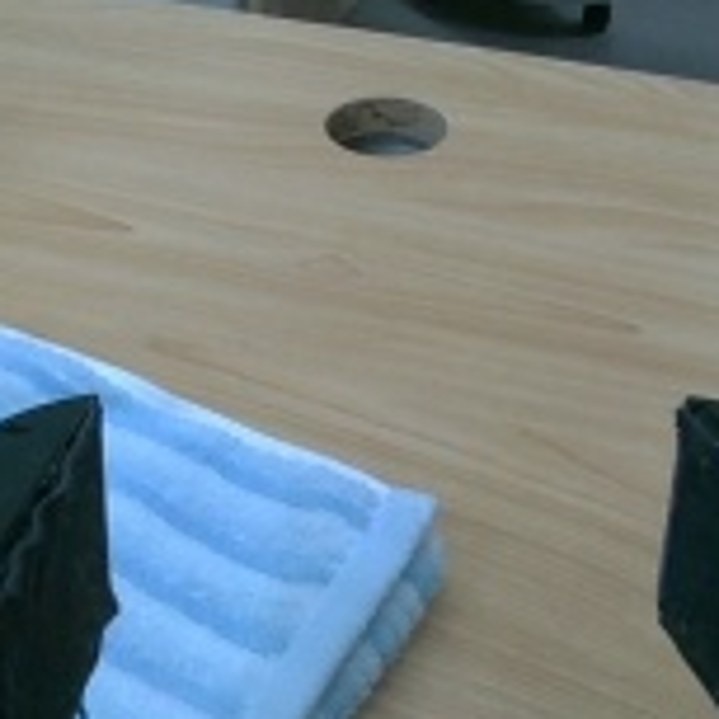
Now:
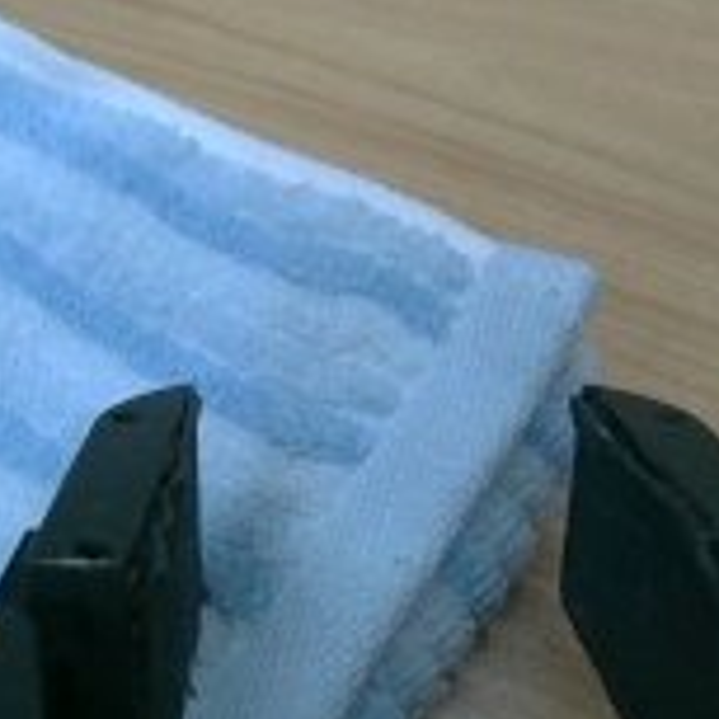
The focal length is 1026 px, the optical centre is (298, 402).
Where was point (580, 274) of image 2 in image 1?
[430, 501]
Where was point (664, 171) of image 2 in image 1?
[485, 455]
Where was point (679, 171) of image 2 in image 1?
[492, 455]
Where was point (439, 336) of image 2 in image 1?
[364, 528]
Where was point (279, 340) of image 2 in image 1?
[286, 534]
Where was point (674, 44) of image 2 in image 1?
[492, 388]
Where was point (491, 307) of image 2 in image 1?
[389, 515]
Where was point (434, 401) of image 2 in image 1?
[362, 557]
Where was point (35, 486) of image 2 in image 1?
[166, 604]
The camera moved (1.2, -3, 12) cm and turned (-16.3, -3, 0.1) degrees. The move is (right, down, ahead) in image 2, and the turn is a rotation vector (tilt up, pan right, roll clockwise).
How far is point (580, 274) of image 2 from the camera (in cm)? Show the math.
Same point in image 1: (430, 501)
Lens distortion: small
Corrected for the turn = (430, 501) rotated by (16.3, 3, -0.1) degrees = (487, 206)
Disparity in x = 487 − 580 = -93 px
Pixels from centre = 487 − 298 = 189 px
Depth = (focal length × move right − pixels from centre × move ahead) / disparity = (1026 × 1.2 − 189 × 12) / (-93) = (1231.2 − 2268) / (-93) = -1036.8 / (-93) = 11.1 cm
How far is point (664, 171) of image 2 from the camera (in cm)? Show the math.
Same point in image 1: (485, 455)
Lens distortion: small
Corrected for the turn = (485, 455) rotated by (16.3, 3, -0.1) degrees = (547, 157)
Disparity in x = 547 − 664 = -117 px
Pixels from centre = 547 − 298 = 249 px
Depth = (focal length × move right − pixels from centre × move ahead) / disparity = (1026 × 1.2 − 249 × 12) / (-117) = (1231.2 − 2988) / (-117) = -1756.8 / (-117) = 15.0 cm
